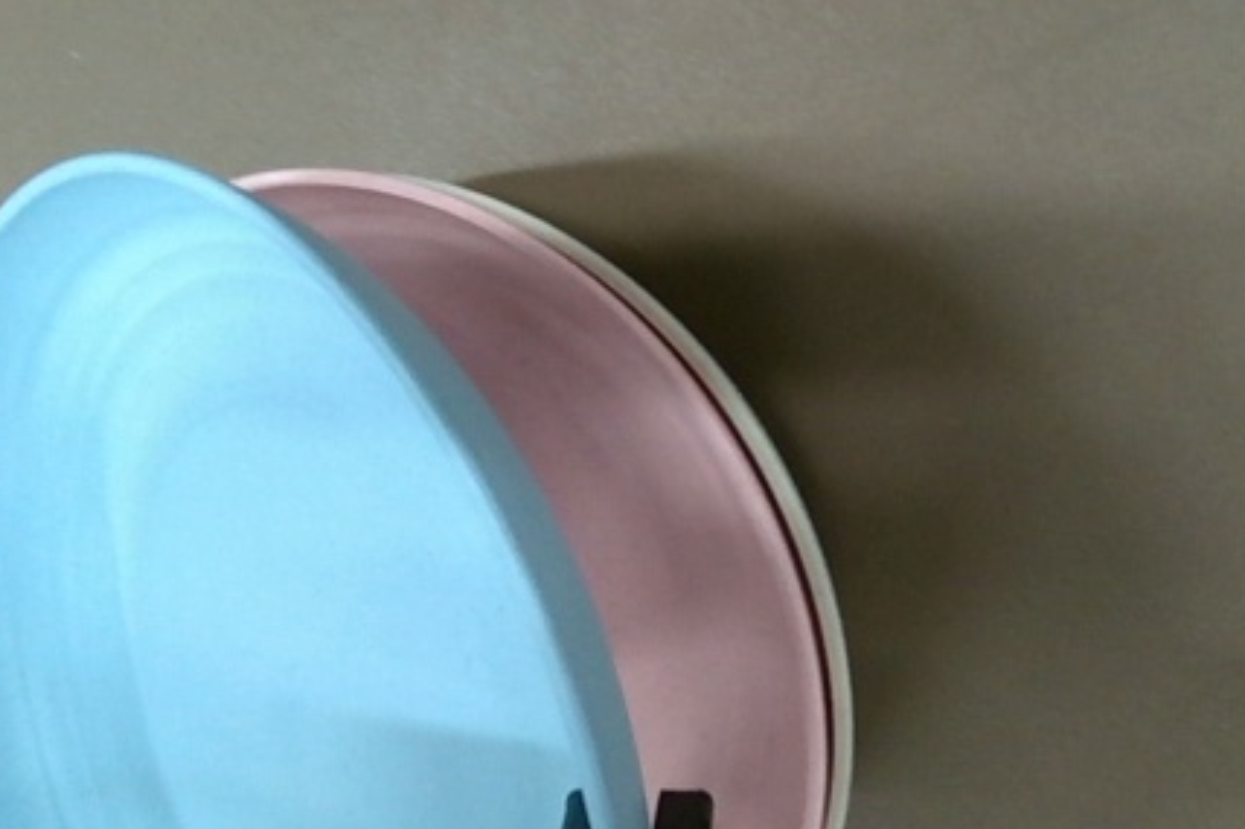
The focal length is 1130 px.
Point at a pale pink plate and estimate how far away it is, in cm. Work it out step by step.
Position in the image: (682, 586)
Opposite edges: (418, 182), (842, 818)
Size in the image = sqrt((842 - 418)^2 + (818 - 182)^2) = 764 px
Real size: about 13.7 cm
Distance from the camera = focal length * real size / size in the image = 1130 * 13.7 / 764 = 20.3 cm
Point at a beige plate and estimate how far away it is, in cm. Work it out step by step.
Position in the image: (836, 690)
Opposite edges: (413, 179), (844, 817)
Size in the image = sqrt((844 - 413)^2 + (817 - 179)^2) = 770 px
Real size: about 13.8 cm
Distance from the camera = focal length * real size / size in the image = 1130 * 13.8 / 770 = 20.3 cm
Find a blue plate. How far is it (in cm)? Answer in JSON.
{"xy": [245, 615], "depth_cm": 21.1}
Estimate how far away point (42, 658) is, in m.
0.232
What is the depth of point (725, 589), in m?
0.197
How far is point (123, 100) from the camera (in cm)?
26.0
